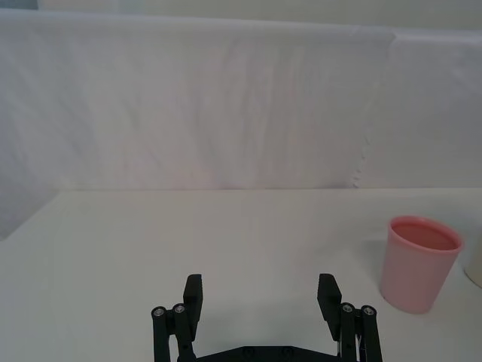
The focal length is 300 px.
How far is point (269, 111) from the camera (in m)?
0.556
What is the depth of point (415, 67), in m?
0.540
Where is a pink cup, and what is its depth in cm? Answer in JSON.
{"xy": [418, 265], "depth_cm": 30.5}
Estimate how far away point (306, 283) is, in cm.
37.4
